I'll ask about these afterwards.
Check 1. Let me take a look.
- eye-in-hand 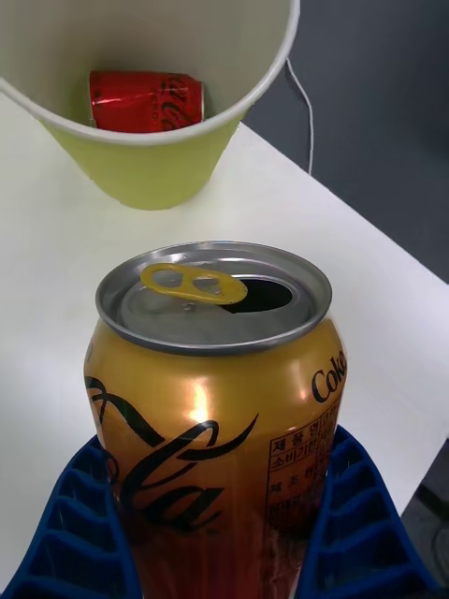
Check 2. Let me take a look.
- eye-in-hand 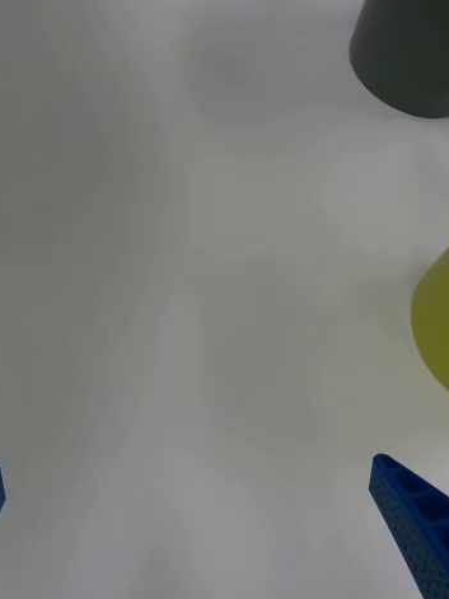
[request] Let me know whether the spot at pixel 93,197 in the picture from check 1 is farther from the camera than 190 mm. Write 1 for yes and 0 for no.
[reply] 1
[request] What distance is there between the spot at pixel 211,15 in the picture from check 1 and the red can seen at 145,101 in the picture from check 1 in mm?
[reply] 97 mm
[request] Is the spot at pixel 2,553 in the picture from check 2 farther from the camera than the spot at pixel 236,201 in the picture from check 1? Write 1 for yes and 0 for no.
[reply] 0
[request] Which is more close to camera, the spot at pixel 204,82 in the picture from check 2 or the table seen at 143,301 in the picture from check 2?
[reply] The table seen at 143,301 in the picture from check 2
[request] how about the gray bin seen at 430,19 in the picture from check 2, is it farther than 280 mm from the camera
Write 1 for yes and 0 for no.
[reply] 1
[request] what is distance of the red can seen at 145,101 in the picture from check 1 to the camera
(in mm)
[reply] 370 mm
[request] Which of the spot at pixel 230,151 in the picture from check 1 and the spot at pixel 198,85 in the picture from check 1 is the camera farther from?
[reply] The spot at pixel 230,151 in the picture from check 1
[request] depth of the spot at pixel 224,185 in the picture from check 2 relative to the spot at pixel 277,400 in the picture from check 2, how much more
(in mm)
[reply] 85 mm
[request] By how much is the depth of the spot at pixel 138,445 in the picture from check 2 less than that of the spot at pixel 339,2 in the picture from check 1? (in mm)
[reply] 1159 mm
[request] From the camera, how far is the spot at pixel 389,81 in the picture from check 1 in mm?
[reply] 1512 mm
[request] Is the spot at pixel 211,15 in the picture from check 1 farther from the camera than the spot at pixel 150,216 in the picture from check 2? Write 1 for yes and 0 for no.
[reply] 0
